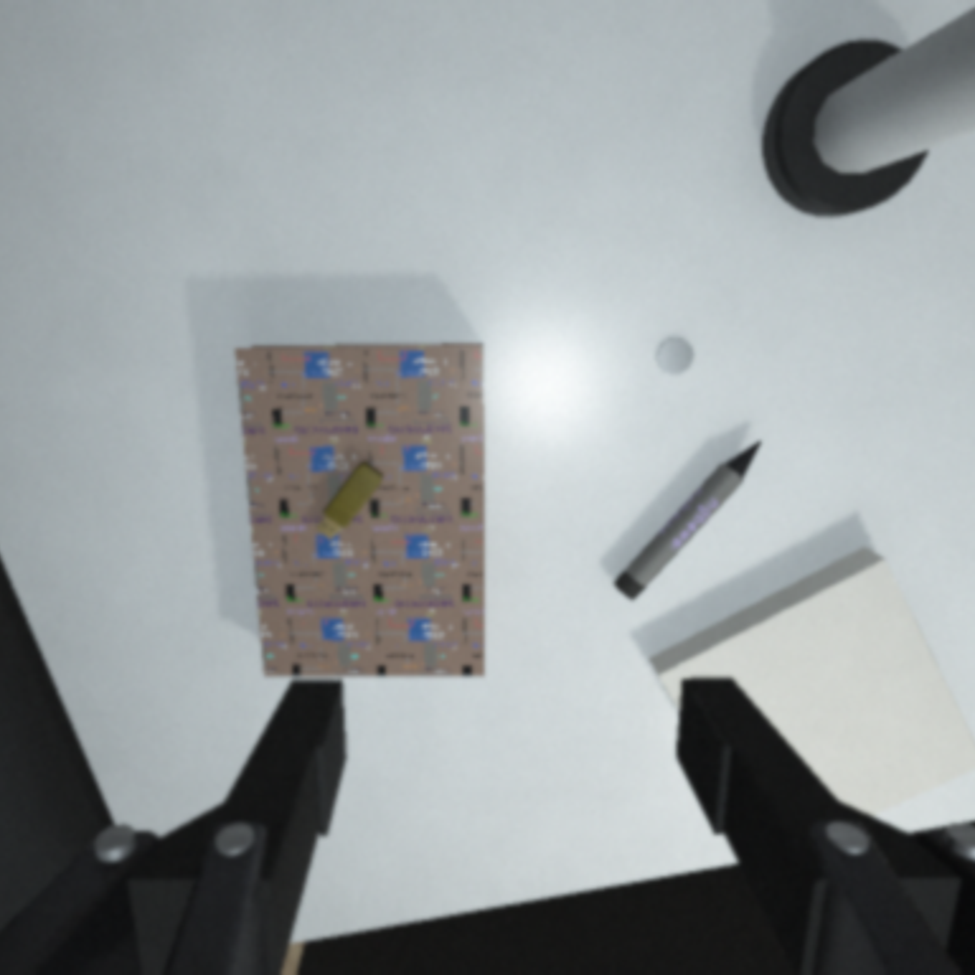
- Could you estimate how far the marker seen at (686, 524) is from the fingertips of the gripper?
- Something like 0.345 m.
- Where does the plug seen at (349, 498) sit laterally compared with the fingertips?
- Just about 0.076 m to the left.
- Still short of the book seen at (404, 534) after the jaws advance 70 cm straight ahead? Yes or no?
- No
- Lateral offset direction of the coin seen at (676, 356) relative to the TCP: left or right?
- Right, no doubt.
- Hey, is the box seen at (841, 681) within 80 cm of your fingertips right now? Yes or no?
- Yes
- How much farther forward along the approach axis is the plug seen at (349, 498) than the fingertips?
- 0.290 m along the approach axis.
